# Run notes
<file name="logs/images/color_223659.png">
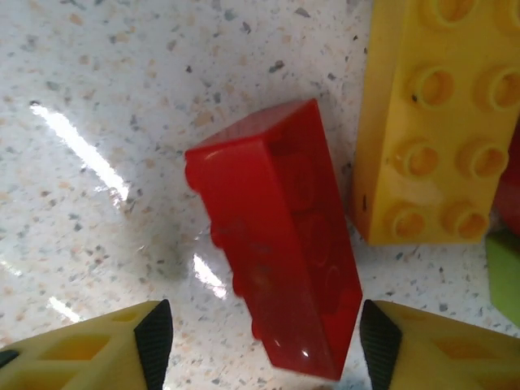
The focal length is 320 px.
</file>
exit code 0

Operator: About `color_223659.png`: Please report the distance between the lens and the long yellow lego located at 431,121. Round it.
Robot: 7 cm
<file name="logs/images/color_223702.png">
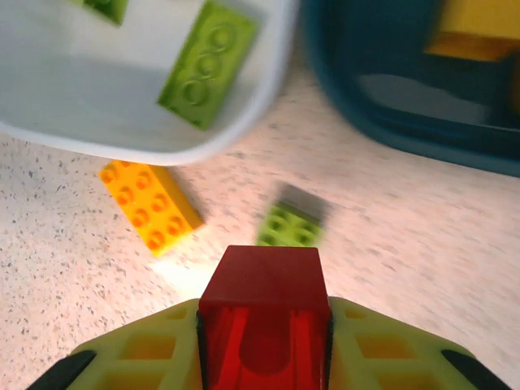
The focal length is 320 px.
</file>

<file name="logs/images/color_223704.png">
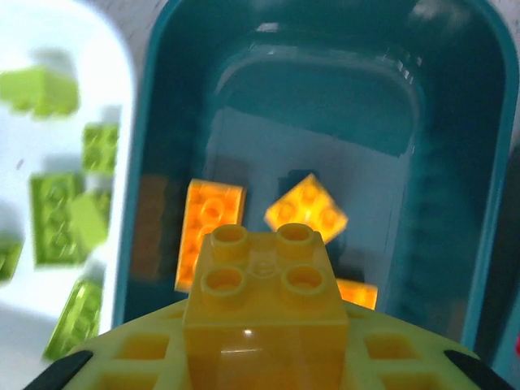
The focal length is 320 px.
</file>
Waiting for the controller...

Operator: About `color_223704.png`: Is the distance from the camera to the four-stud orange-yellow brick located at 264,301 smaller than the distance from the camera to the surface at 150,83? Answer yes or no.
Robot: yes
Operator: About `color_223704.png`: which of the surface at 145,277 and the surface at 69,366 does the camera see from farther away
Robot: the surface at 145,277
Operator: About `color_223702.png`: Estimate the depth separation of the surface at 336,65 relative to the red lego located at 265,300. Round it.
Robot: 9 cm
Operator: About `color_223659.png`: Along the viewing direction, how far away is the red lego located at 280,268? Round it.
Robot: 7 cm
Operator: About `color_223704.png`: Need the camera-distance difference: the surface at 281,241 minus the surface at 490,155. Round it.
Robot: -6 cm
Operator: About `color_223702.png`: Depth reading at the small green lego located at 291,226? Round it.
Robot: 17 cm
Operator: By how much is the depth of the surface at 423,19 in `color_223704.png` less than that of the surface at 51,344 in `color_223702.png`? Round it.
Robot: 9 cm
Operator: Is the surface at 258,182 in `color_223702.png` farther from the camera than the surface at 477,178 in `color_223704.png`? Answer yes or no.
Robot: yes
